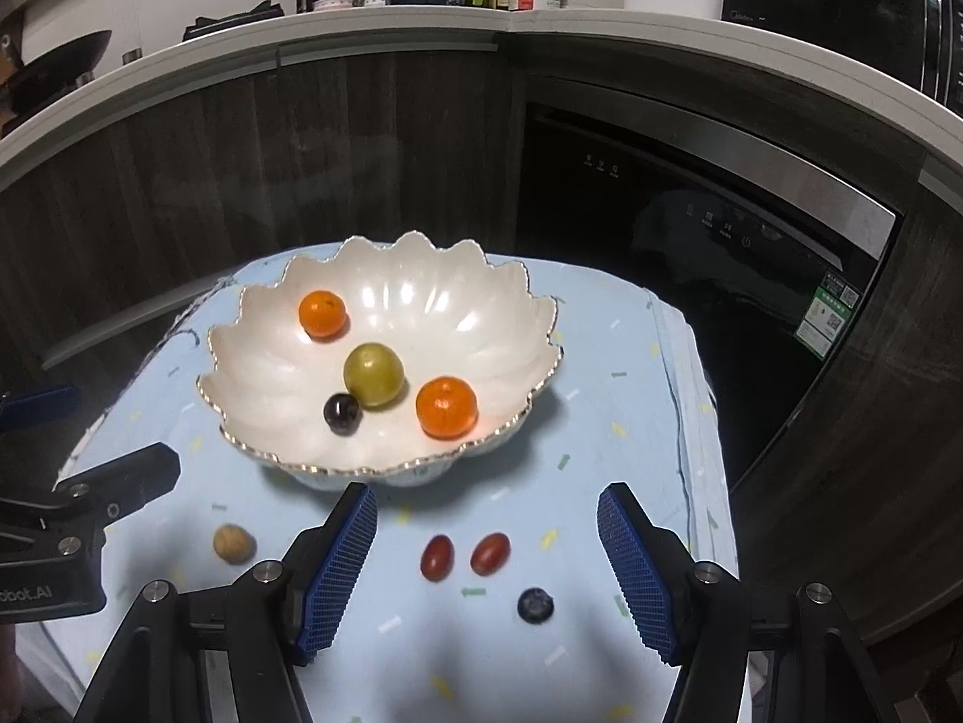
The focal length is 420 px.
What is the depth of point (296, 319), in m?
0.370
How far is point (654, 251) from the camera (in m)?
0.499
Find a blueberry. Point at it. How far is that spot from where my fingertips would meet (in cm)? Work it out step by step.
Where the fingertips would meet: pixel (489, 495), depth ≈ 12.9 cm
Blueberry: pixel (340, 409), depth ≈ 29.2 cm
Forward = object depth - fingertip depth = 29.2 - 12.9 = 16.3 cm
Right of the fingertips ≈ -10.7 cm
Down from the fingertips ≈ -1.5 cm
Distance = √(forward² + right² + down²) = √(16.3² + (-10.7)² + (-1.5)²) = 19.6 cm
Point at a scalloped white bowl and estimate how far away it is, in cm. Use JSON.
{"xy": [460, 315], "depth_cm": 39.0}
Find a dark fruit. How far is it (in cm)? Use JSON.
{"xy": [438, 558], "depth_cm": 23.1}
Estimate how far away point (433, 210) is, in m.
0.702
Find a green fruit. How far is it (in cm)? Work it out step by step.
Pixel: (374, 378)
Opposite edges: (351, 352), (396, 397)
Size in pixels = √((396 - 351)² + (397 - 352)²) = 64 px
True size ≈ 4.8 cm
Depth = focal length × true size / size in pixels = 420 × 4.8 / 64 = 31.5 cm
